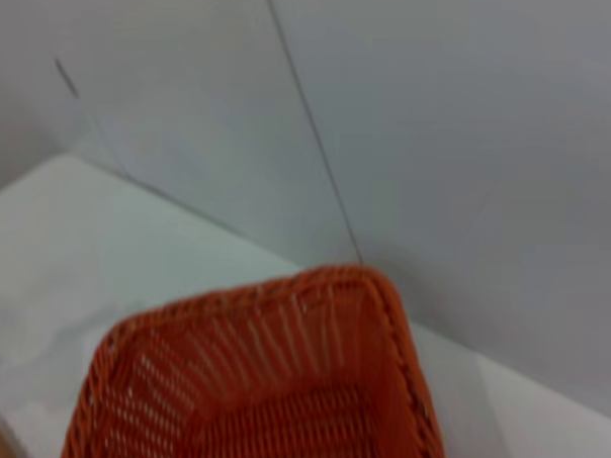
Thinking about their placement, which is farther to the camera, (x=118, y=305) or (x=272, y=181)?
(x=118, y=305)

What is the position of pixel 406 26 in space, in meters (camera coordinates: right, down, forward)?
(0.044, -0.088, 0.267)

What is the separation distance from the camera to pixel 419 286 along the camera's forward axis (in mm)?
419

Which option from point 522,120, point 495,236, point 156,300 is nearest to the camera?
point 522,120

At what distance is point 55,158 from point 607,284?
2.618ft

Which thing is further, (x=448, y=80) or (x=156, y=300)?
(x=156, y=300)

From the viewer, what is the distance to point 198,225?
2.130 ft

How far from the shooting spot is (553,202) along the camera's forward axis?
27.7cm

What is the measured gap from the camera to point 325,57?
31.9 cm

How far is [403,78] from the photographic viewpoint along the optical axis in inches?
11.40

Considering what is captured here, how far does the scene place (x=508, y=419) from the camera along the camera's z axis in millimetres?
392

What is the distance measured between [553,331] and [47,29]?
51.6 cm

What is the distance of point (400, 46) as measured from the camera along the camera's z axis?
27.7 centimetres

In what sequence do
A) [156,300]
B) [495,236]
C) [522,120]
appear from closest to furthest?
[522,120] < [495,236] < [156,300]

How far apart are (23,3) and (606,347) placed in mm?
566

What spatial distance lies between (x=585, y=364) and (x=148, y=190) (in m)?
0.530

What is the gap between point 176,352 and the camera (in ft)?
1.420

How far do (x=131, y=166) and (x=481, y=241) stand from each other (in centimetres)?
48.2

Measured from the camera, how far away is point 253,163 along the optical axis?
46.9cm

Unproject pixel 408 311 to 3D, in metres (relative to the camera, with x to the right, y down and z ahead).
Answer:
(0.077, 0.062, 0.459)

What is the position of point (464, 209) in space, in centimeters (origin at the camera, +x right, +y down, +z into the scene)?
(8.5, -1.0, 32.4)
